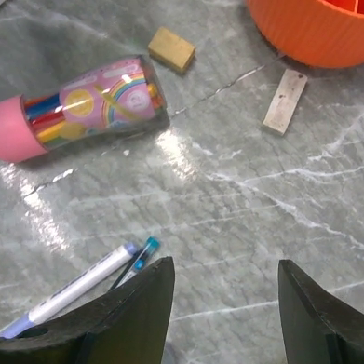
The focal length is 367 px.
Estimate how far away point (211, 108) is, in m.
0.307
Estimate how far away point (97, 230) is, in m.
0.289
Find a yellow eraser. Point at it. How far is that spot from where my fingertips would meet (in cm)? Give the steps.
Where the fingertips would meet: pixel (223, 267), depth ≈ 14.9 cm
Yellow eraser: pixel (172, 49), depth ≈ 29.2 cm
Ahead = object depth - fingertip depth = 29.2 - 14.9 = 14.3 cm
Right of the fingertips ≈ -4.6 cm
Down from the fingertips ≈ -15.6 cm
Total distance = √(ahead² + right² + down²) = √(14.3² + (-4.6)² + (-15.6)²) = 21.7 cm
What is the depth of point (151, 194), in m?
0.297
